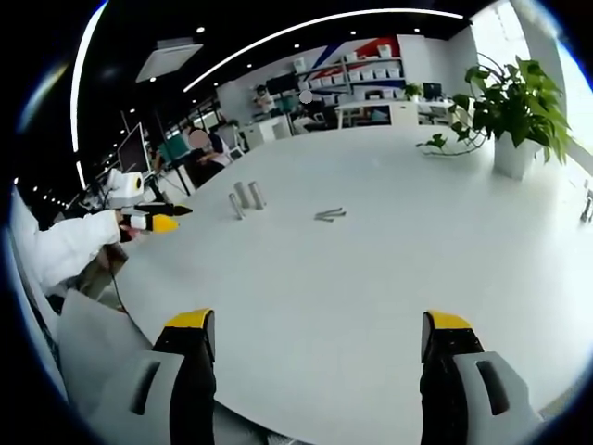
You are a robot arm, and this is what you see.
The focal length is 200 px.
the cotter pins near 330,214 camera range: 0.368 metres
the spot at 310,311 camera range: 0.220 metres
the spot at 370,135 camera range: 0.774 metres
